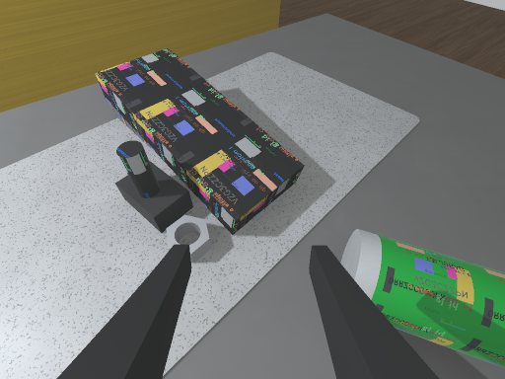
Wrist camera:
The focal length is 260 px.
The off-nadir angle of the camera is 39°.
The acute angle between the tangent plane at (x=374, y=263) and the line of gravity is 77°.
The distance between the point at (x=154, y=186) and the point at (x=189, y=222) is 5.1 centimeters.
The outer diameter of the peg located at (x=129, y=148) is 2.2 centimeters.
